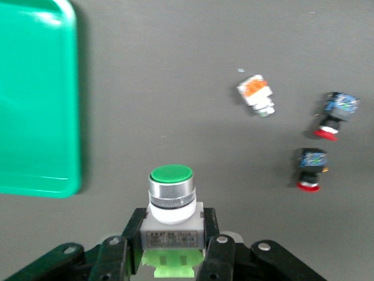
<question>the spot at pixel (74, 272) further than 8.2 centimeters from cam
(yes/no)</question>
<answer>Yes</answer>
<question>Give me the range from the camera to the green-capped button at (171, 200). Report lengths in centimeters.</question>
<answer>13.8 centimeters</answer>
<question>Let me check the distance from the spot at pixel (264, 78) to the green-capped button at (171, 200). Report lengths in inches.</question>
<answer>12.7 inches</answer>
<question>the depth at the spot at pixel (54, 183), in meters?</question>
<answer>0.439 meters</answer>
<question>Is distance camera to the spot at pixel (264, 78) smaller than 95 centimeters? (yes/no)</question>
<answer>Yes</answer>
